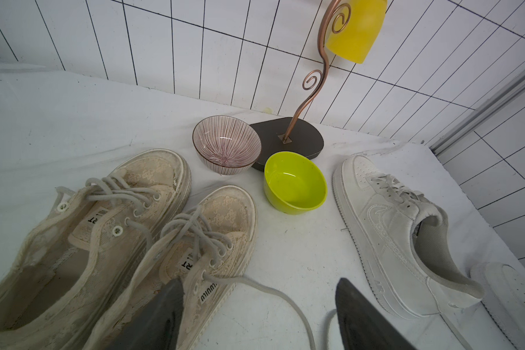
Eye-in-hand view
- Tell me whether the shoe near (395, 224) sits left of the fingers.
- no
- Tell me whether the green bowl near (294, 179) sits left of the fingers.
- no
- Tell me whether the worn beige canvas sneaker near (205, 246) sits left of the fingers.
- yes
- How far ahead along the tool axis is the worn beige canvas sneaker near (205, 246) from the TCP?
- 8.4 centimetres
- Still short of the shoe near (395, 224) after the jaws advance 7 centimetres straight ahead?
- yes
